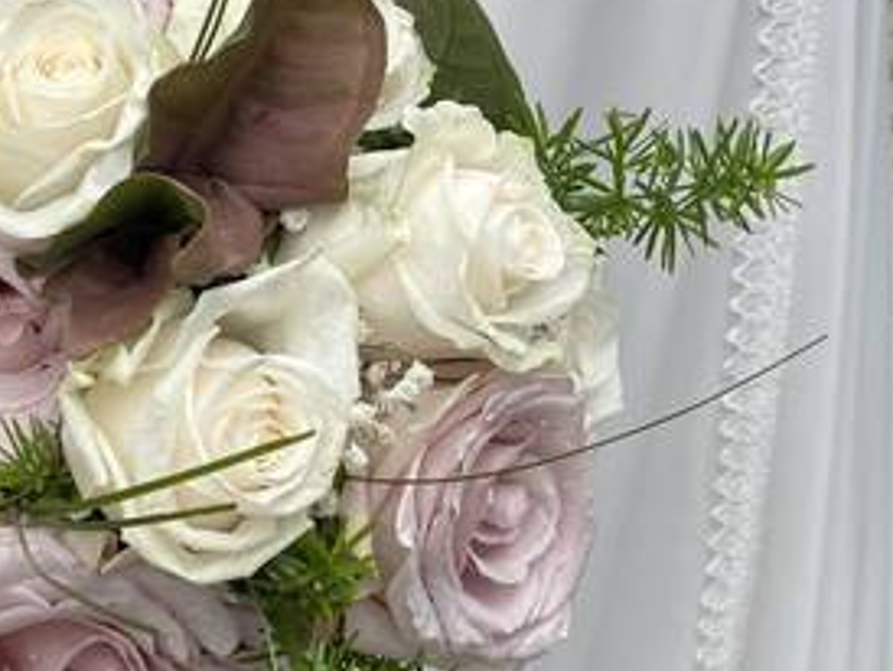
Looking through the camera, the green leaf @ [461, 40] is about 93 cm away.
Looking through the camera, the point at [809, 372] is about 123 cm away.
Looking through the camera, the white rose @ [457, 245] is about 85 cm away.
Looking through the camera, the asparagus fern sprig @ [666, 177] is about 94 cm away.
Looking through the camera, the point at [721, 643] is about 125 cm away.
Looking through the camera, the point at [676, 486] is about 123 cm away.
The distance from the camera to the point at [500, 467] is 85 cm.
